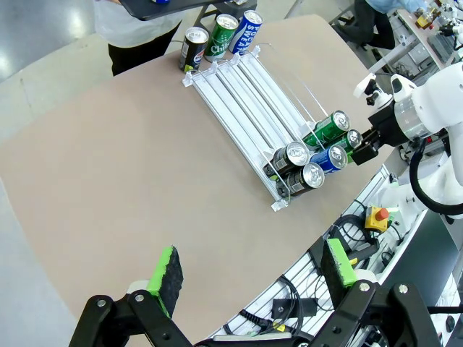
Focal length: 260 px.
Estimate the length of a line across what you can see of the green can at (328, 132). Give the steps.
Real span ≈ 5.2 cm
Opposite edges: (321, 121), (333, 140)
Span in the image = √((333 − 321)² + (140 − 121)²) = 22 px
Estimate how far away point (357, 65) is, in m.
0.86
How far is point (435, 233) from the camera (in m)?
0.90
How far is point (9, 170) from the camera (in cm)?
41.9
